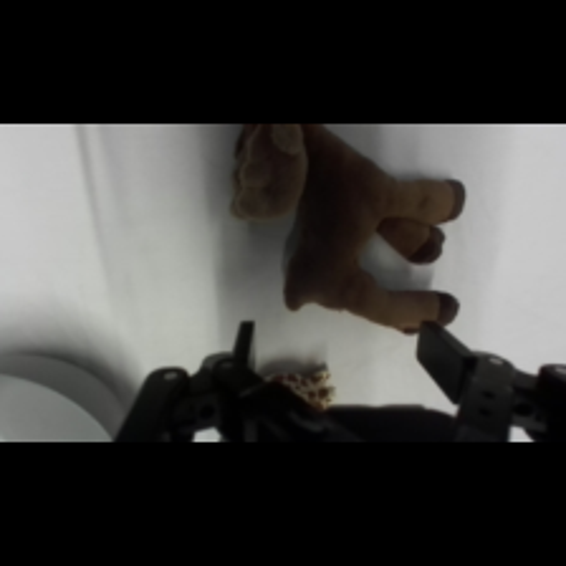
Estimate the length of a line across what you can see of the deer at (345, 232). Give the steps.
Real size ≈ 10.0 cm
Edge pixels: (330, 307), (361, 156)
Size in pixels = √((361 − 330)² + (307 − 156)²) = 154 px
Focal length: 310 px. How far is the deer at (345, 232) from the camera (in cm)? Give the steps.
Distance = focal length × real size / size in pixels = 310 × 10.0 / 154 = 20.1 cm
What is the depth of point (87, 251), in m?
0.233
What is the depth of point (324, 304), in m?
0.214
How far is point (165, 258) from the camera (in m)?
0.239
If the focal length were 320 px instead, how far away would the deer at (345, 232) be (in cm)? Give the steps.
Distance = focal length × real size / size in pixels = 320 × 10.0 / 154 = 20.8 cm
